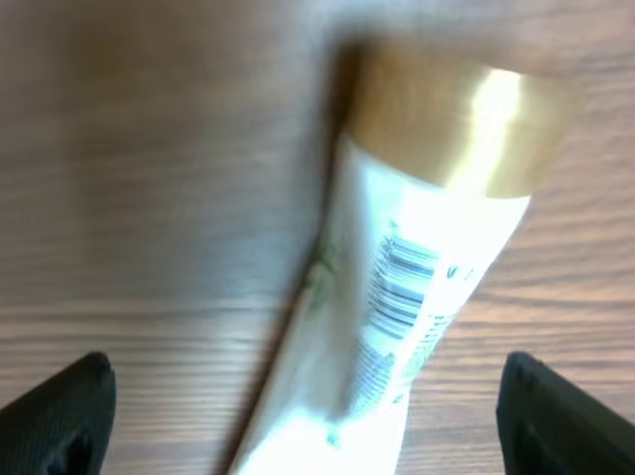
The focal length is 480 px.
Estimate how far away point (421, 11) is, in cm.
13.5
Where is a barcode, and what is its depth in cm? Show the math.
Position in the image: (406, 261)
Opposite edges: (374, 276), (424, 294)
Apparent size = sqrt((424 - 374)^2 + (294 - 276)^2) = 53 px
Actual size ≈ 1.3 cm
Distance = focal length * actual size / apparent size = 480 * 1.3 / 53 = 11.8 cm
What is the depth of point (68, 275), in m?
0.161
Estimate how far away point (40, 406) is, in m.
0.071
